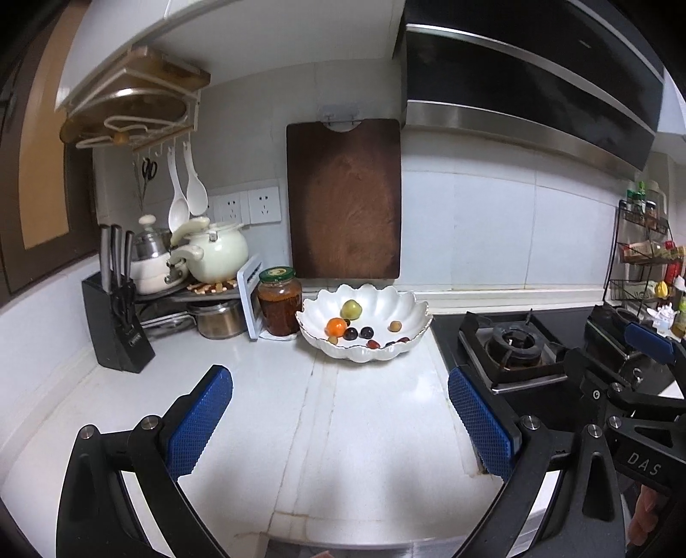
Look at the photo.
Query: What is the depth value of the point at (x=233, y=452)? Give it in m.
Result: around 0.303 m
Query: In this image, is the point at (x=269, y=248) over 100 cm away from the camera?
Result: no
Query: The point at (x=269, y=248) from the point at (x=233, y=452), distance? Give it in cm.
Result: around 51.0 cm
